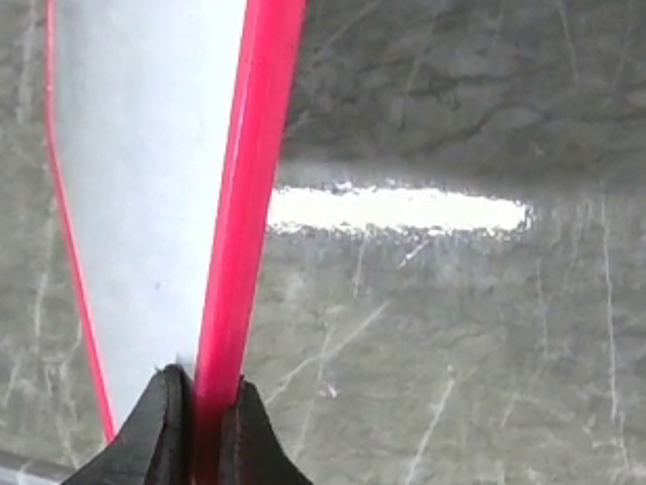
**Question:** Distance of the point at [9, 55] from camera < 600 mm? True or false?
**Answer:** True

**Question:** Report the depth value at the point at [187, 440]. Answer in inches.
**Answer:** 4.2 in

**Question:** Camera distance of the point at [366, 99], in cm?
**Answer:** 31.0 cm

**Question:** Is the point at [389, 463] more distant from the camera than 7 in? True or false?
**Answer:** True

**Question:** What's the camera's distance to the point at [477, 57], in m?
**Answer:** 0.289 m

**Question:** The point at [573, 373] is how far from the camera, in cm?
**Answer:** 30.7 cm

